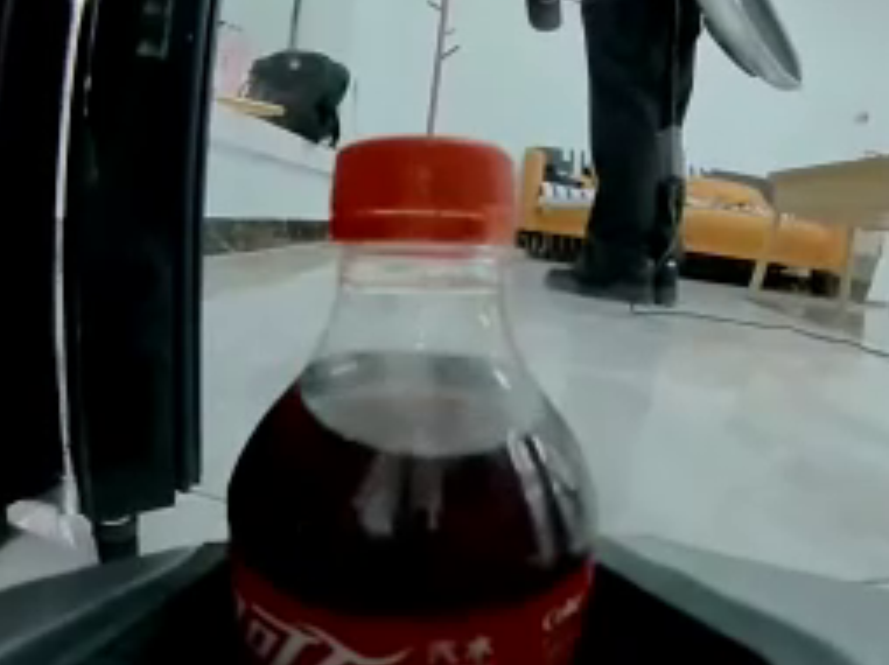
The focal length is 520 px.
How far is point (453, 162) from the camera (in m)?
0.08
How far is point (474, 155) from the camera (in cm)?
7.8
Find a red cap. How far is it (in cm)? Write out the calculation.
Position in the image: (432, 190)
Edges: (334, 190), (512, 190)
Apparent size = 512 − 334 = 178 px
Actual size ≈ 2.8 cm
Distance from the camera = focal length × actual size ÷ apparent size = 520 × 2.8 ÷ 178 = 8.2 cm
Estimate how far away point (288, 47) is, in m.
2.14
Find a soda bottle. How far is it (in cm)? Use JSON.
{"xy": [407, 502], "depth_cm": 6.6}
